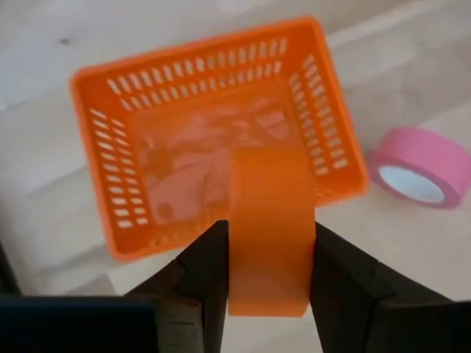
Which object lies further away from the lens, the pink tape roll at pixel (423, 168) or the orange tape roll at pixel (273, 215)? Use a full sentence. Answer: Between the pink tape roll at pixel (423, 168) and the orange tape roll at pixel (273, 215), the one lying at greater depth is the pink tape roll.
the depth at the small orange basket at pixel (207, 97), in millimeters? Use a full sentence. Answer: The distance between the lens and the small orange basket at pixel (207, 97) is 238 millimeters.
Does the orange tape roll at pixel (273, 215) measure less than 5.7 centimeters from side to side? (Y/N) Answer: Y
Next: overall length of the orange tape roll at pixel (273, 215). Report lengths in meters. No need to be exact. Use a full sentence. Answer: A ruler laid along the orange tape roll at pixel (273, 215) would read about 0.05 meters.
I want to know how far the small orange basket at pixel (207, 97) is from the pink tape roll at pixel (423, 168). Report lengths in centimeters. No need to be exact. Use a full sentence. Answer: In the real scene, the small orange basket at pixel (207, 97) and the pink tape roll at pixel (423, 168) are separated by 15 centimeters, point to point.
